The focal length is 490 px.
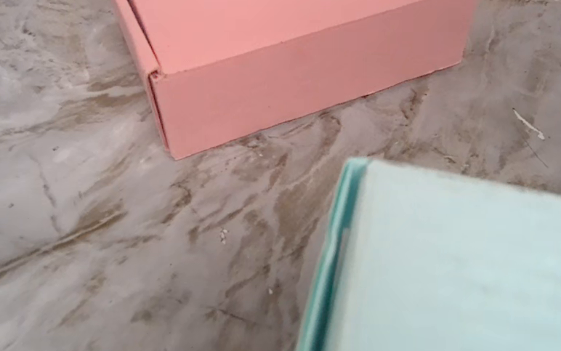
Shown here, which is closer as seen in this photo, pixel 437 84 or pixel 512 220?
pixel 512 220

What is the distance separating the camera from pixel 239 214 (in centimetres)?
19.3

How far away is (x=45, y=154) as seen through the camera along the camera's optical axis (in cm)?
21.1

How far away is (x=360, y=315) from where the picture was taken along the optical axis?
6.1 centimetres

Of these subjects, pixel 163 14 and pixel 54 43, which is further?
pixel 54 43

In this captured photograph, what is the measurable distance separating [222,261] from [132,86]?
100 mm

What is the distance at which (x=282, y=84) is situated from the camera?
0.668ft

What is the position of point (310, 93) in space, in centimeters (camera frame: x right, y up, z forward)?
(1.3, 3.3, 21.4)

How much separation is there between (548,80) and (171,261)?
195 millimetres

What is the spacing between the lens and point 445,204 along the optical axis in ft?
0.237

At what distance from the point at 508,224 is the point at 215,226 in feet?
0.438

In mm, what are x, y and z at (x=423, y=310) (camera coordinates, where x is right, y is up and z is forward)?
(18, -16, 62)

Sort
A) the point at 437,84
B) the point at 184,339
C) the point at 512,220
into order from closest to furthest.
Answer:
1. the point at 512,220
2. the point at 184,339
3. the point at 437,84

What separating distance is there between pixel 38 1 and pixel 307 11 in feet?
0.548

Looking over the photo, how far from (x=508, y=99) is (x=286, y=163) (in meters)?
0.112

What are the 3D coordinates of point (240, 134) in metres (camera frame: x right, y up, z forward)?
(-0.017, 0.016, 0.212)

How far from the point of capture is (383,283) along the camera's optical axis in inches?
2.52

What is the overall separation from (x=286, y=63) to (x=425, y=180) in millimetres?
132

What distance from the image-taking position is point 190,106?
192mm

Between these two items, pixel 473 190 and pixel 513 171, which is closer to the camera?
pixel 473 190

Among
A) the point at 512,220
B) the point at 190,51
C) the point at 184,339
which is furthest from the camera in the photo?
the point at 190,51

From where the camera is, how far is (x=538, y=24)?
0.263m

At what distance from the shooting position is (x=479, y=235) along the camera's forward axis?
2.72 inches
